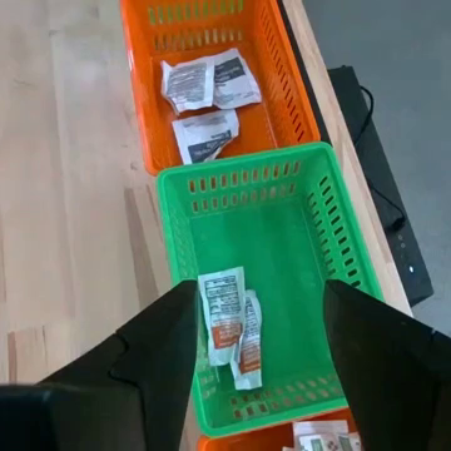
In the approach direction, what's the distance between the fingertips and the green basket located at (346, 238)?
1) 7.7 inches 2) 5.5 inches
2)
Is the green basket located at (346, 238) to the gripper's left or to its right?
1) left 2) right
2)
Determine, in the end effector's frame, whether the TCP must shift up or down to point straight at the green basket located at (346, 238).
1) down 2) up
1)
